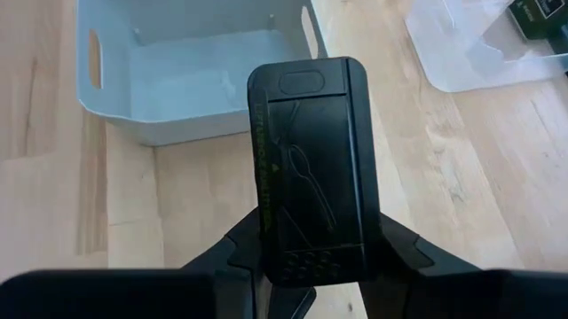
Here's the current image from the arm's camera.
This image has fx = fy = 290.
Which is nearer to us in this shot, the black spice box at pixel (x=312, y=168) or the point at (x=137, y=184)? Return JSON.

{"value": "black spice box at pixel (x=312, y=168)"}

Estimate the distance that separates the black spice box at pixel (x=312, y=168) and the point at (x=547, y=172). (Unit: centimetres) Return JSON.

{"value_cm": 36.0}

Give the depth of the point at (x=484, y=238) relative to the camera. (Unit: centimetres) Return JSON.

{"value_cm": 27.6}

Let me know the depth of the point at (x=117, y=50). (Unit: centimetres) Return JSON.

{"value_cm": 28.1}

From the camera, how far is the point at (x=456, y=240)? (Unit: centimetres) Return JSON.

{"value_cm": 27.4}

